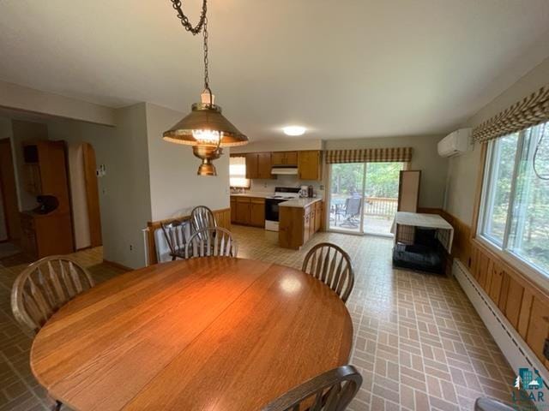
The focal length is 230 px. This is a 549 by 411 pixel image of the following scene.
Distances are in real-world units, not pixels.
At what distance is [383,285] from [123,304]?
118 inches

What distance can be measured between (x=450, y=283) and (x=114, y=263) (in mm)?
4971

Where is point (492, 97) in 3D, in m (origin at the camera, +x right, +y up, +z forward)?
(2.45, 1.22, 2.56)

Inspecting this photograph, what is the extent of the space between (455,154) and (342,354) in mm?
4224

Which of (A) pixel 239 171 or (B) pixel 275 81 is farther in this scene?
(A) pixel 239 171

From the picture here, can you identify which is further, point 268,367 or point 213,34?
point 213,34

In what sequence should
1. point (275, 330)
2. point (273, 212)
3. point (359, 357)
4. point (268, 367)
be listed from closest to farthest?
point (268, 367), point (275, 330), point (359, 357), point (273, 212)

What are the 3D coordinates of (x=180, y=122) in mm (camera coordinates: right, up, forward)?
(-484, 427, 1174)

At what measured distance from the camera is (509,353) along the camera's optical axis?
1824mm

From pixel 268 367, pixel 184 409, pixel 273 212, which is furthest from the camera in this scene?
pixel 273 212

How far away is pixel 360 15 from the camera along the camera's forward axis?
4.21 feet

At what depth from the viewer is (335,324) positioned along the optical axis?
1.13 metres

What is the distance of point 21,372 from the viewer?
1714 mm

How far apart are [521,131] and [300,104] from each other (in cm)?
215

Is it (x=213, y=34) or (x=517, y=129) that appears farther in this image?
(x=517, y=129)

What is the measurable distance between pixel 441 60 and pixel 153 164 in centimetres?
315

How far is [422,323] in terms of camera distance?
233 cm

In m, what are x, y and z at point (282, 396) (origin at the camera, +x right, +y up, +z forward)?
(0.02, -0.51, 0.61)

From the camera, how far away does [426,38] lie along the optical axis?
4.87ft

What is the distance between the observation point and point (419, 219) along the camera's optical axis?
3713 millimetres

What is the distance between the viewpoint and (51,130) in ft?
13.6

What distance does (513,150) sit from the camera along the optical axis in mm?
2250

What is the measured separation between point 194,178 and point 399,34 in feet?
10.1
